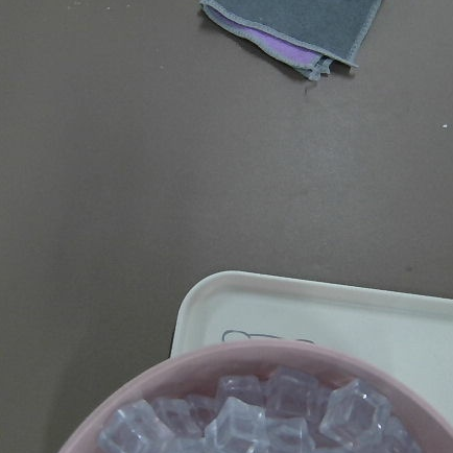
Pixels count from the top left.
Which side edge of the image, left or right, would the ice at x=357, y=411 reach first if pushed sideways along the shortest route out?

right

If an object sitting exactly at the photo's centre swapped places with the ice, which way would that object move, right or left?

right

